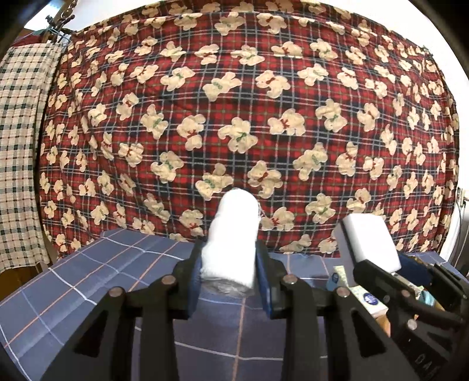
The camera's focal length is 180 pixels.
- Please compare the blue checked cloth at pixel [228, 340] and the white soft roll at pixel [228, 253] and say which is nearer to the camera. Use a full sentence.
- Of the blue checked cloth at pixel [228, 340] and the white soft roll at pixel [228, 253], the camera is closer to the white soft roll.
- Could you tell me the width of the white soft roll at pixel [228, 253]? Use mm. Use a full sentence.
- The white soft roll at pixel [228, 253] is roughly 30 mm across.
